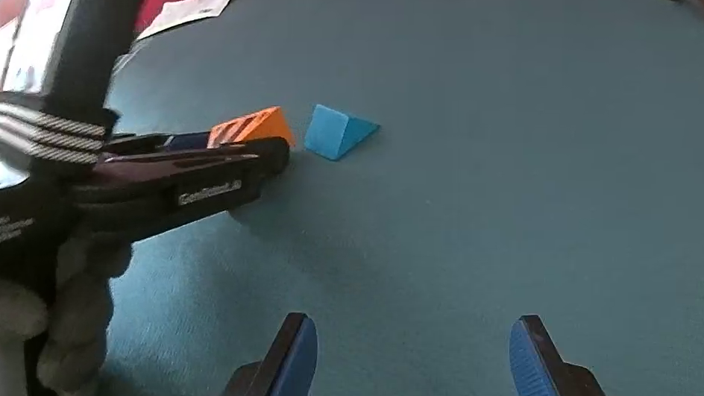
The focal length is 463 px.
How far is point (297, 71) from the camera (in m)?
0.346
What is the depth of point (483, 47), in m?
0.321
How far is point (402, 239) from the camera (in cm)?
20.6
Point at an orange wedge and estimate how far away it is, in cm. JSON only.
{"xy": [252, 128], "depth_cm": 23.3}
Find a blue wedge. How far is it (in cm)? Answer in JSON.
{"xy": [335, 135], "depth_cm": 25.4}
